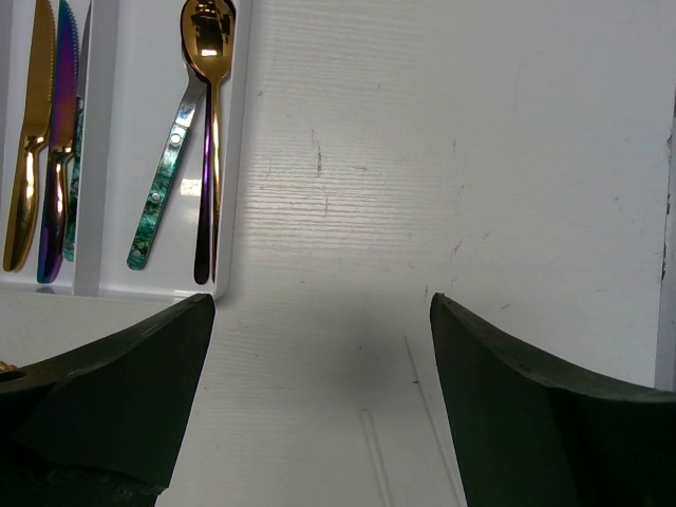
Estimate how far from the lens the spot at <261, 286> is.
About 0.322 m.

which is nearer, the spot at <265, 467> or the spot at <79, 469>
The spot at <79, 469>.

Say the depth of the spot at <314, 21>.
About 0.317 m.

Range to the spot at <44, 294>?
About 0.319 m.

